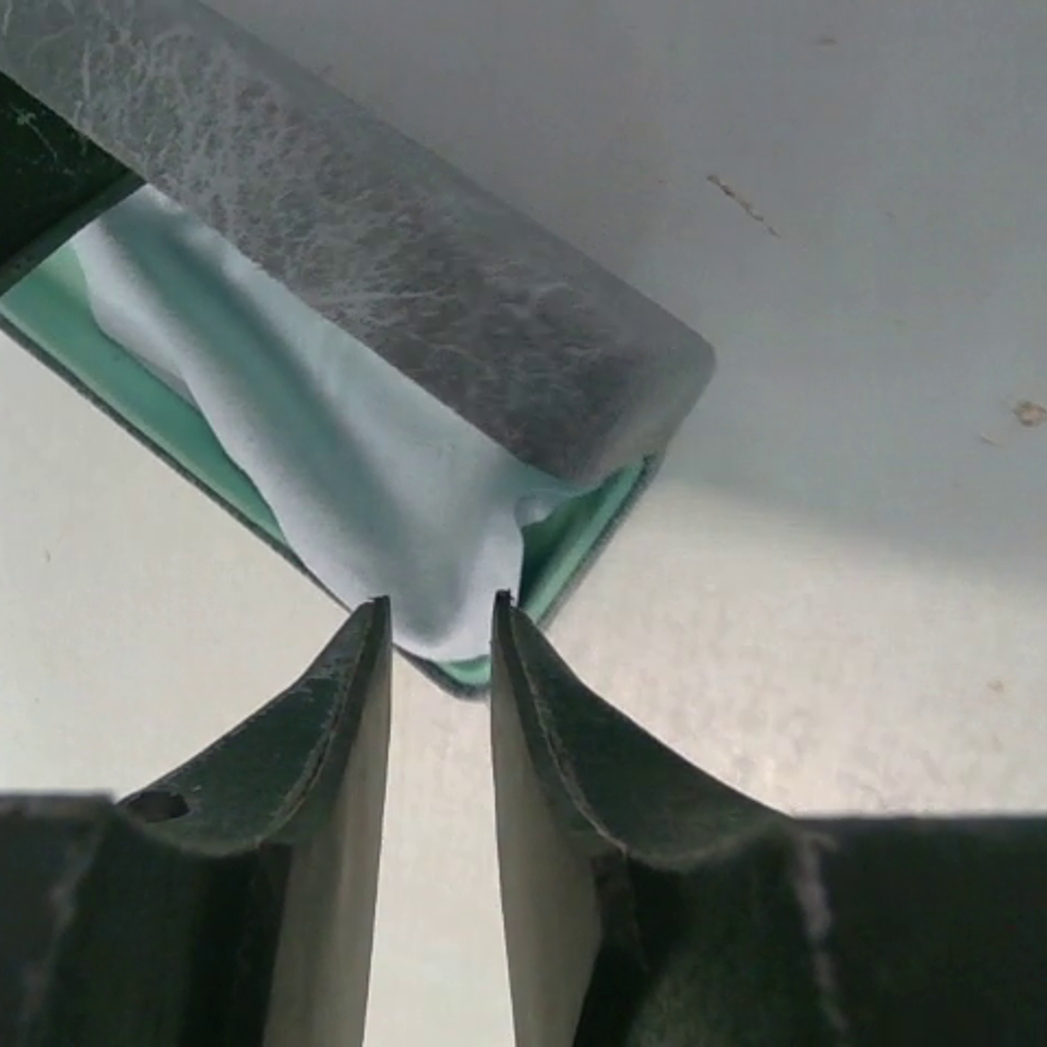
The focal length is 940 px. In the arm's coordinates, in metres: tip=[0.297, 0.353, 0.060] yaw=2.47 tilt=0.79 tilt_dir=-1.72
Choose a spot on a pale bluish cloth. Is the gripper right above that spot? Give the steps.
Pale bluish cloth: pixel (404, 500)
Where the gripper would land: (541, 562)
Error right in the image ≈ -0.030 m
Error up in the image ≈ 0.011 m
Image right, in the arm's axes = (cos(yaw), sin(yaw)) = (cos(2.47), sin(2.47)) = (-0.783, 0.622)
Image up, in the arm's axes = (-sin(yaw), cos(yaw)) = (-0.622, -0.783)
Move = error right · image right + error up · image up = -0.030 · (-0.783, 0.622) + 0.011 · (-0.622, -0.783) = (0.017, -0.027) m
New position = tip + move = (0.297, 0.353) + (0.017, -0.027) = (0.314, 0.326) m
Length of the move = √(0.017² + (-0.027)²) = 0.032 m
Lined up (within 0.02 m)? 0.032 ≥ 0.02, so no
